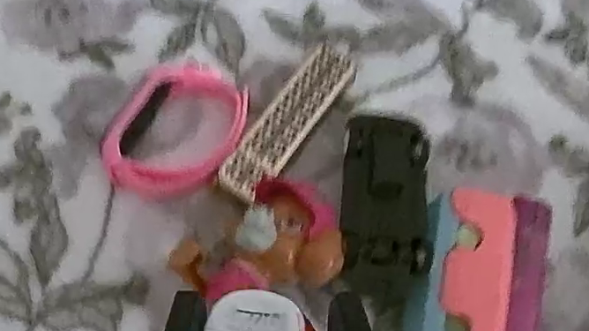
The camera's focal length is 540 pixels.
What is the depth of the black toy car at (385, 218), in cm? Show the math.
True size ≈ 7.3 cm
Edge pixels: (384, 116), (387, 300)
Size in the image = √((387 − 384)² + (300 − 116)²) = 184 px
Depth = focal length × true size / size in the image = 540 × 7.3 / 184 = 21.4 cm
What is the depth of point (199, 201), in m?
0.23
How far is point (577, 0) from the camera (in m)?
0.28
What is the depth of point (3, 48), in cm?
25.0
